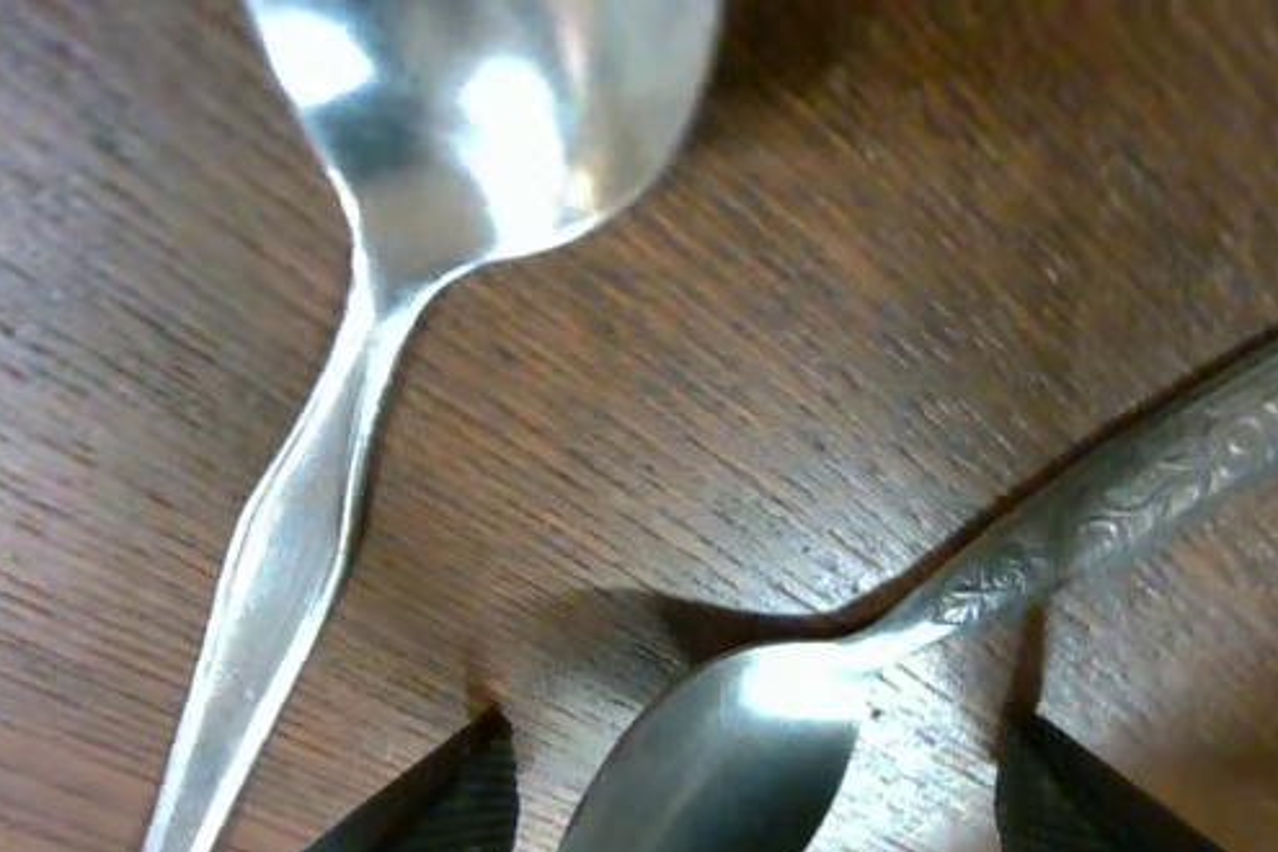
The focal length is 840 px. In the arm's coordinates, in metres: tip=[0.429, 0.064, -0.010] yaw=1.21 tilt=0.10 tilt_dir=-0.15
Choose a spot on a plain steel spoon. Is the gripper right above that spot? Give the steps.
Plain steel spoon: at (424, 156)
Where the gripper would land: (753, 762)
Gap right in the image ≈ -0.024 m
Gap up in the image ≈ 0.066 m
Image right, in the arm's axes = (cos(yaw), sin(yaw)) = (cos(1.21), sin(1.21)) = (0.353, 0.936)
Image up, in the arm's axes = (-sin(yaw), cos(yaw)) = (-0.936, 0.353)
Move = gap right * image right + gap up * image up = -0.024 * (0.353, 0.936) + 0.066 * (-0.936, 0.353) = (-0.070, 0.001) m
Target = tip + move = (0.429, 0.064) + (-0.070, 0.001) = (0.359, 0.065) m
Length of the move = sqrt((-0.070)^2 + 0.001^2) = 0.070 m
Lined up (within 0.02 m)? 0.070 >= 0.02, so no
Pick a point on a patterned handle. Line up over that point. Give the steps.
Patterned handle: at (1199, 440)
Where the gripper would land: (753, 762)
Gap right in the image ≈ 0.040 m
Gap up in the image ≈ 0.042 m
Image right, in the arm's axes = (cos(yaw), sin(yaw)) = (cos(1.21), sin(1.21)) = (0.353, 0.936)
Image up, in the arm's axes = (-sin(yaw), cos(yaw)) = (-0.936, 0.353)
Move = gap right * image right + gap up * image up = 0.040 * (0.353, 0.936) + 0.042 * (-0.936, 0.353) = (-0.025, 0.052) m
Target = tip + move = (0.429, 0.064) + (-0.025, 0.052) = (0.404, 0.116) m
Length of the move = sqrt((-0.025)^2 + 0.052^2) = 0.058 m
Lined up before moving (within 0.02 m)? 0.058 >= 0.02, so no
